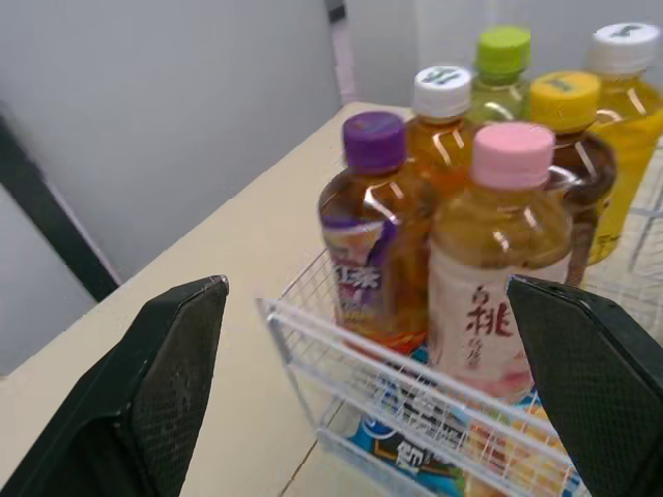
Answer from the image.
**Question:** Suppose a cable pulls the pink cap seen at x=512, y=157 and the lime cap seen at x=502, y=49 toward the lens at the same speed. Does the lime cap seen at x=502, y=49 arrive first?
**Answer:** No.

**Question:** Once the picture is given a quarter turn to the left, is the yellow cap seen at x=563, y=97 positioned higher or lower than the purple cap seen at x=374, y=135?
**Answer:** Higher.

**Question:** If the picture stays fixed, which way must the frame move to put the lime cap seen at x=502, y=49 in the centre, right or left?
**Answer:** Right.

**Question:** Looking at this photo, which side of the pink cap seen at x=512, y=157 holds the purple cap seen at x=374, y=135, right or left?
**Answer:** Left.

**Question:** Imagine arms parked at each side of the frame. Which arm, left or right, would need to stretch less to reach the yellow cap seen at x=563, y=97?
**Answer:** Right.

**Question:** Suppose the pink cap seen at x=512, y=157 gets nudged to the right in the picture; would it end up more centred?
**Answer:** No.

